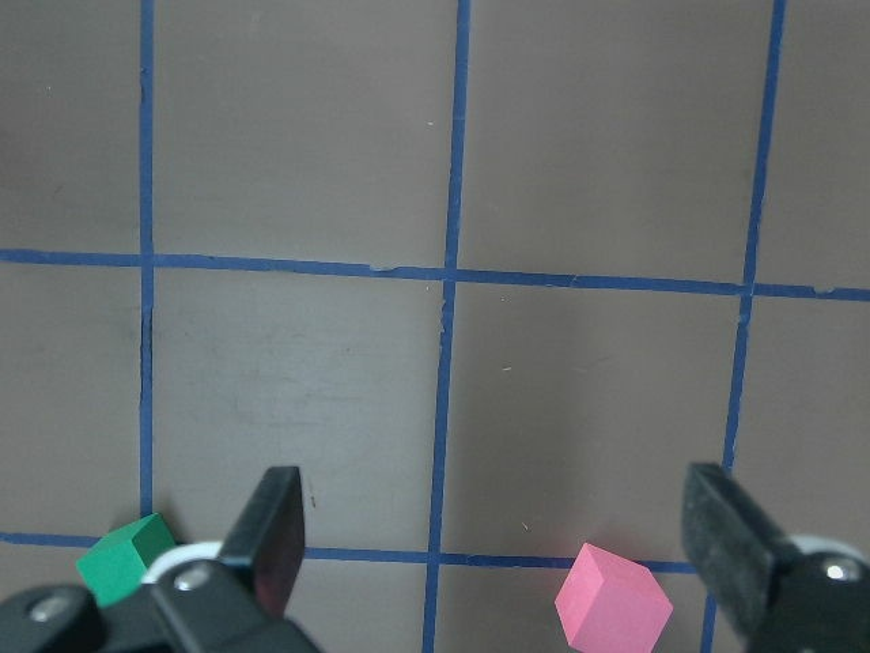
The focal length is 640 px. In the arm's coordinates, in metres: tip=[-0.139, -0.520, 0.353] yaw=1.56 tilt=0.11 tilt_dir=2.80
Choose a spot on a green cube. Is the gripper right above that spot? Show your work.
Green cube: at (113, 567)
Where the gripper would land: (454, 330)
Offset right in the image ≈ -0.256 m
Offset up in the image ≈ -0.170 m
Image right, in the arm's axes = (cos(yaw), sin(yaw)) = (cos(1.56), sin(1.56)) = (0.011, 1.000)
Image up, in the arm's axes = (-sin(yaw), cos(yaw)) = (-1.000, 0.011)
Move = offset right · image right + offset up · image up = -0.256 · (0.011, 1.000) + (-0.170) · (-1.000, 0.011) = (0.167, -0.258) m
Goal = tip + move = (-0.139, -0.520) + (0.167, -0.258) = (0.028, -0.778) m
Distance to move = √(0.167² + (-0.258)²) = 0.307 m
Lined up (within 0.02 m)? 0.307 ≥ 0.02, so no
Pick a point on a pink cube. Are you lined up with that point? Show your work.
Pink cube: at (615, 608)
Where the gripper would land: (454, 330)
Offset right in the image ≈ 0.116 m
Offset up in the image ≈ -0.205 m
Image right, in the arm's axes = (cos(yaw), sin(yaw)) = (cos(1.56), sin(1.56)) = (0.011, 1.000)
Image up, in the arm's axes = (-sin(yaw), cos(yaw)) = (-1.000, 0.011)
Move = offset right · image right + offset up · image up = 0.116 · (0.011, 1.000) + (-0.205) · (-1.000, 0.011) = (0.206, 0.114) m
Goal = tip + move = (-0.139, -0.520) + (0.206, 0.114) = (0.067, -0.406) m
Distance to move = √(0.206² + 0.114²) = 0.235 m
Lined up (within 0.02 m)? 0.235 ≥ 0.02, so no
